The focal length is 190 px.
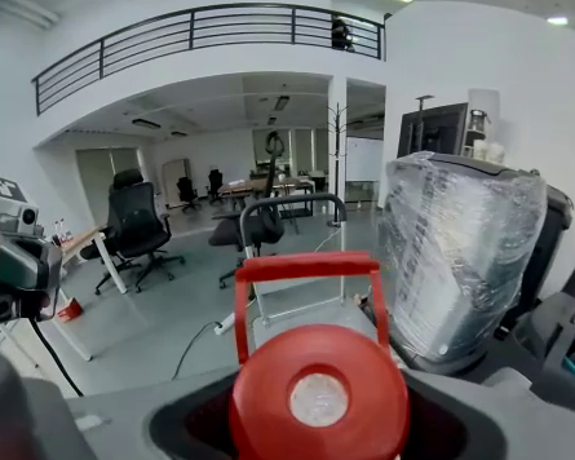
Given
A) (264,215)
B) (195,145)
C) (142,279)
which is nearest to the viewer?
(264,215)

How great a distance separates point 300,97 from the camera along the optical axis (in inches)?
168.57

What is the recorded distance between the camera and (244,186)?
2525 mm

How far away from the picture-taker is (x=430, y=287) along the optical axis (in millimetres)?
625

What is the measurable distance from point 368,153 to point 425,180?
3665mm

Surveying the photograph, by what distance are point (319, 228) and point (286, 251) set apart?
892 mm

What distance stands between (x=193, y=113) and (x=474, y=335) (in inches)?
236.14

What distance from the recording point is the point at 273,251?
2.376 metres

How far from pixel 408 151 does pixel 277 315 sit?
243.0cm

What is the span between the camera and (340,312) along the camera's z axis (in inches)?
41.80

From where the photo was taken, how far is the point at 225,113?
4835mm

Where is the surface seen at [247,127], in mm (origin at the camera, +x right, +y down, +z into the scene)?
(-1324, -3273, 6210)

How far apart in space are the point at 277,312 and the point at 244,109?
500.1 cm

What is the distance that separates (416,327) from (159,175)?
25.539ft

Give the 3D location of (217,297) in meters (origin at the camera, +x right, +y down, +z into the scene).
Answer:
(-0.622, 0.565, 1.632)

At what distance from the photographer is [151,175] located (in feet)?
20.436

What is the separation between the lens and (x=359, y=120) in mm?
6352

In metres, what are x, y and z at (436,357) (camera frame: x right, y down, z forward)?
(0.640, 0.538, 0.581)

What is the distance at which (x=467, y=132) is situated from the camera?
0.682 m

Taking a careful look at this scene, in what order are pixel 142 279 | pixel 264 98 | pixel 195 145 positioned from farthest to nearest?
1. pixel 195 145
2. pixel 264 98
3. pixel 142 279

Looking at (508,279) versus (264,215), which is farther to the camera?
(264,215)

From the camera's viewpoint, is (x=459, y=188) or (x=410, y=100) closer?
(x=459, y=188)

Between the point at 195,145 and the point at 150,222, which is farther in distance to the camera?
the point at 195,145
